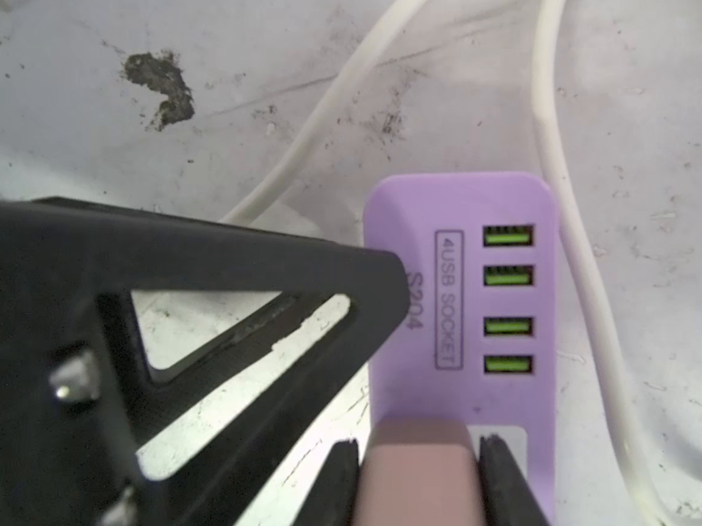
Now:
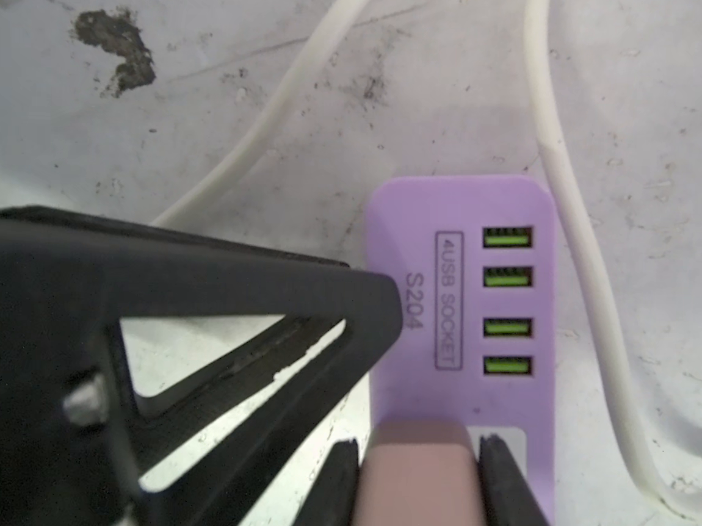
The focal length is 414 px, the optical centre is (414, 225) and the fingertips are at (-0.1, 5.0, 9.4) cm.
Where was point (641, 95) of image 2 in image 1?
[646, 130]
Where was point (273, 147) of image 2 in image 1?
[299, 177]
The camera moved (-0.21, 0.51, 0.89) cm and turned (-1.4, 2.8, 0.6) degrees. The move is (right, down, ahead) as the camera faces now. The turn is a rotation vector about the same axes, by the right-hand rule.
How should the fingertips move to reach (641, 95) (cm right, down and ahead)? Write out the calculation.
In image 1: (646, 130)
Lens distortion: small
With the camera's turn undone = (646, 130) rotated by (1.4, -2.8, -0.6) degrees = (620, 120)
Disparity in y = 120 - 95 = 25 px
Pixels from centre = 120 - 225 = -105 px
Depth = (focal length * move down - pixels from centre * move ahead) / disparity = (414 * 0.51 - (-105) * 0.89) / 25 = (211.14 - (-93.45)) / 25 = 304.59 / 25 = 12.2 cm
Right of the camera ≈ 6.7 cm
Down from the camera ≈ -3.6 cm
From the fingertips = (right, down, depth) - fingertips = (6.7, -3.6, 12.2) - (-0.1, 5.0, 9.4) = (6.8, -8.6, 2.8) cm
Between the fingers? no
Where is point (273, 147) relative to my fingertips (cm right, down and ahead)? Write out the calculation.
In image 1: (299, 177)
Lens distortion: small
With the camera's turn undone = (299, 177) rotated by (1.4, -2.8, -0.6) degrees = (276, 167)
Disparity in y = 167 - 147 = 20 px
Pixels from centre = 167 - 225 = -58 px
Depth = (focal length * move down - pixels from centre * move ahead) / disparity = (414 * 0.51 - (-58) * 0.89) / 20 = (211.14 - (-51.62)) / 20 = 262.76 / 20 = 13.1 cm
Right of the camera ≈ -4.5 cm
Down from the camera ≈ -2.3 cm
From the fingertips = (right, down, depth) - fingertips = (-4.5, -2.3, 13.1) - (-0.1, 5.0, 9.4) = (-4.4, -7.3, 3.7) cm
Between the fingers? no
